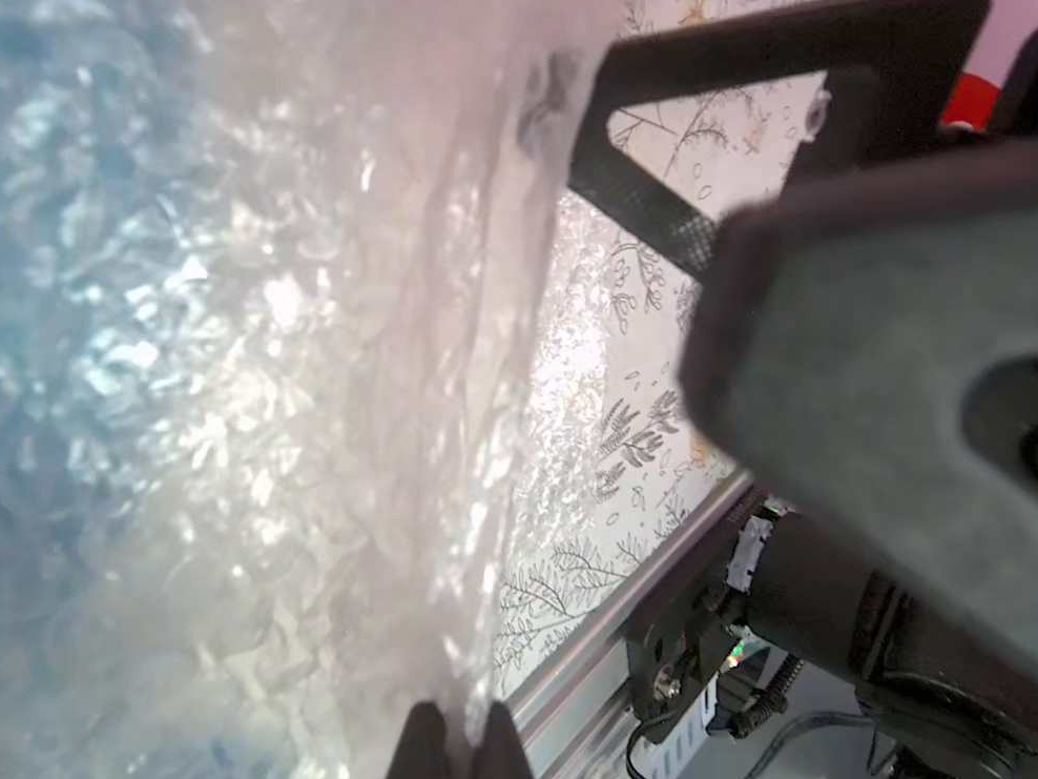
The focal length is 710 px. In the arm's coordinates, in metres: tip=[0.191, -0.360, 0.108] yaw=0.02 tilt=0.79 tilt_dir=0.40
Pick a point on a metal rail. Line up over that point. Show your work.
Metal rail: at (587, 698)
Spot straight below the gripper: (197, 496)
Gap right in the picture ≈ 0.157 m
Gap up in the picture ≈ -0.135 m
Picture right, in the arm's axes = (cos(yaw), sin(yaw)) = (cos(0.02), sin(0.02)) = (1.000, 0.020)
Picture up, in the arm's axes = (-sin(yaw), cos(yaw)) = (-0.020, 1.000)
Move = gap right × picture right + gap up × picture up = 0.157 × (1.000, 0.020) + (-0.135) × (-0.020, 1.000) = (0.160, -0.132) m
Goal = tip + move = (0.191, -0.360) + (0.160, -0.132) = (0.351, -0.492) m
Length of the move = √(0.160² + (-0.132)²) = 0.207 m
Lined up already (within 0.02 m)? 0.207 ≥ 0.02, so no
